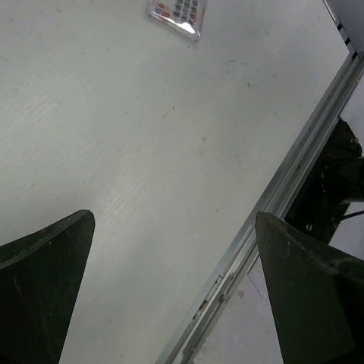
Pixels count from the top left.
How far ahead of the fingertips is the packet at 178,11, measured along the gripper's pointing direction?
Answer: About 26.1cm along the axis.
